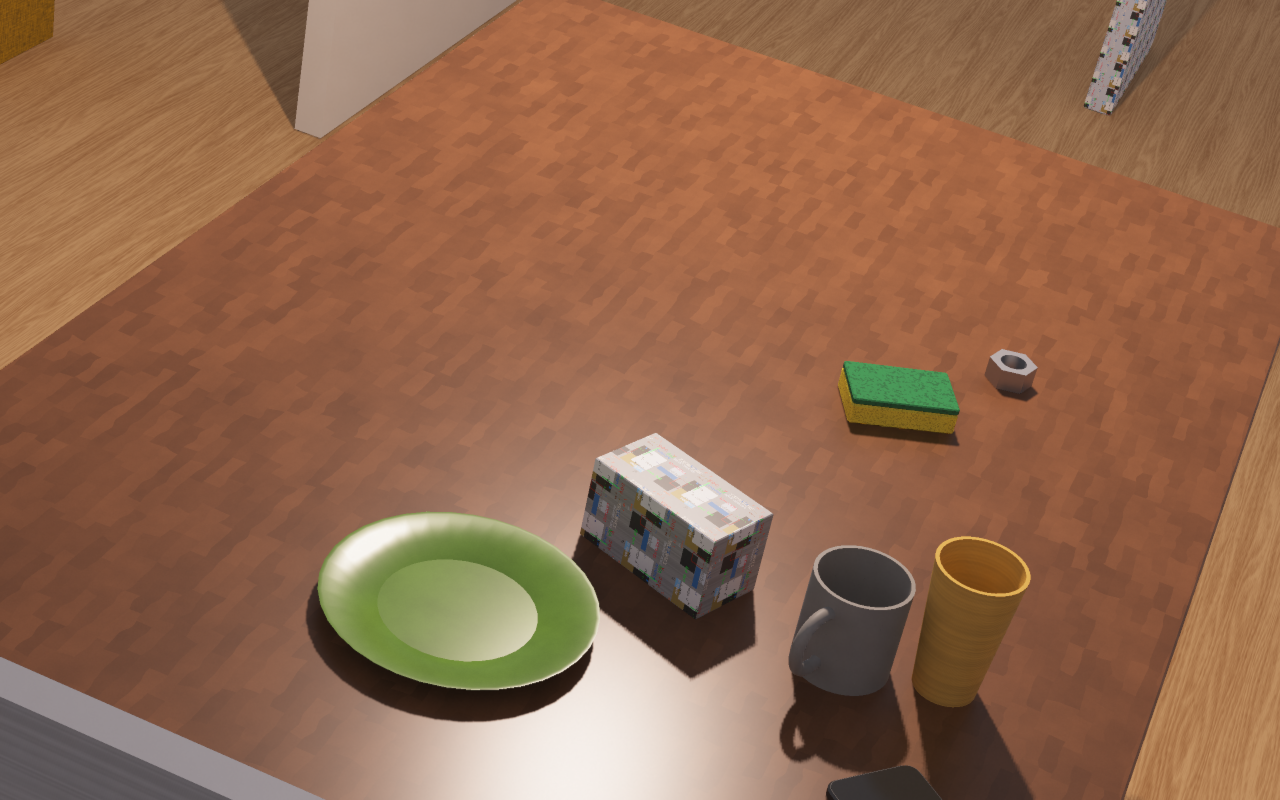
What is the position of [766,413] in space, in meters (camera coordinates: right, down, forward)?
(0.109, 0.012, 1.946)

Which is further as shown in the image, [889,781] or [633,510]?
[633,510]

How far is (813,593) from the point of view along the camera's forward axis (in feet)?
5.327

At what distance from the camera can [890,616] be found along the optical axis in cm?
160.8

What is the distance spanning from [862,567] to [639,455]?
191 mm

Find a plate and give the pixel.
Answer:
(458,600)

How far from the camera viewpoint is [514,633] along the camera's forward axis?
1625 mm

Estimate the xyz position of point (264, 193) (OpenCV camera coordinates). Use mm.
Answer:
(-350, -193, 2110)

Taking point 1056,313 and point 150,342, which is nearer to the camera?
point 150,342

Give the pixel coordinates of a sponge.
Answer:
[898,397]

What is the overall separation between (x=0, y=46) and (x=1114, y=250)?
2454 mm

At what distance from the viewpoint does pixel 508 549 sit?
5.565 ft

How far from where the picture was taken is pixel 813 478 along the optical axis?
187.4 centimetres

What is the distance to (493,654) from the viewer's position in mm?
1601

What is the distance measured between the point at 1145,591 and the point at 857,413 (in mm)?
292

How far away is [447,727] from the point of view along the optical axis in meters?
1.533

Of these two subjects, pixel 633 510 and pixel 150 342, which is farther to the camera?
pixel 150 342

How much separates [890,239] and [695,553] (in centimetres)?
69.5

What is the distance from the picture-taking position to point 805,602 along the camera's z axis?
1.640 meters
